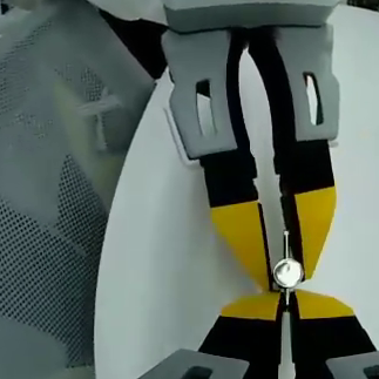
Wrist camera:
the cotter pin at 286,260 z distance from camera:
0.10 m
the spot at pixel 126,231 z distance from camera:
0.20 m
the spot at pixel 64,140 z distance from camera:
0.23 m
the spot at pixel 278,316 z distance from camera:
0.08 m
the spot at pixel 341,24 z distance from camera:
0.27 m
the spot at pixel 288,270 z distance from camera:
0.10 m
